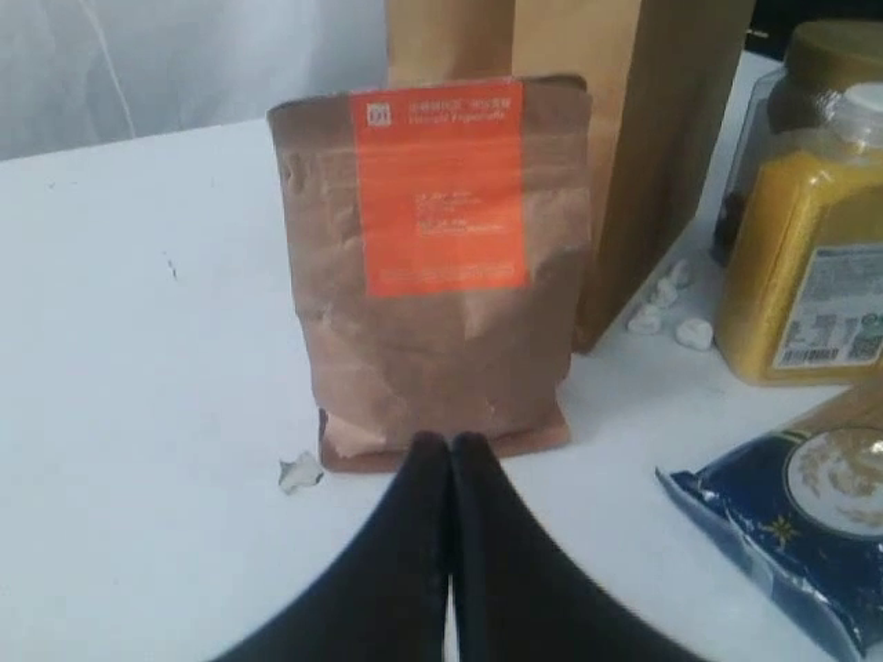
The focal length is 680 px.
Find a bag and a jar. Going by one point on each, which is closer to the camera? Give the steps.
Bag: pixel (436, 200), depth: about 27.5 cm
Jar: pixel (802, 306), depth: about 34.3 cm
Comparison: 27.5 < 34.3
Answer: bag
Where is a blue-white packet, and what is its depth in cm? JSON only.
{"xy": [789, 504], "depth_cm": 28.4}
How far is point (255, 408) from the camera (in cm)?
36.2
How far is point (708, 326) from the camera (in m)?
0.40
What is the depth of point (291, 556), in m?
0.29
